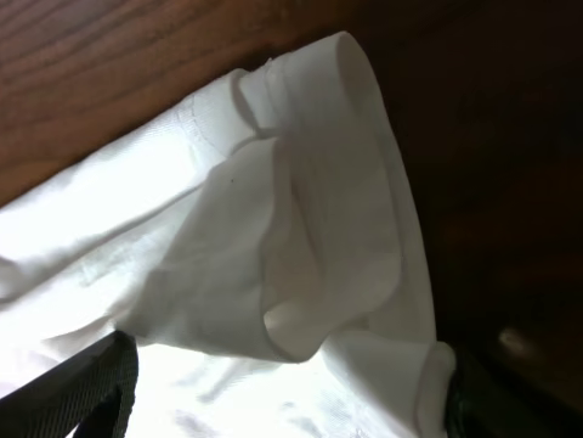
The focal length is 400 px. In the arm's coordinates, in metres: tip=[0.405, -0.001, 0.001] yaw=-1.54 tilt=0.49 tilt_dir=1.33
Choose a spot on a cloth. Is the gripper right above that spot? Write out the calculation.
Cloth: pixel (220, 241)
Going straight down, the gripper lands at: (291, 356)
Offset right in the picture ≈ -0.021 m
Offset up in the picture ≈ 0.027 m
Picture right, in the arm's axes = (cos(yaw), sin(yaw)) = (cos(-1.54), sin(-1.54)) = (0.031, -1.000)
Picture up, in the arm's axes = (-sin(yaw), cos(yaw)) = (1.000, 0.031)
Move = offset right × picture right + offset up × picture up = -0.021 × (0.031, -1.000) + 0.027 × (1.000, 0.031) = (0.026, 0.022) m
Goal = tip + move = (0.405, -0.001) + (0.026, 0.022) = (0.431, 0.021) m
Length of the move = √(0.026² + 0.022²) = 0.034 m
Lined up (within 0.02 m)? 0.034 ≥ 0.02, so no
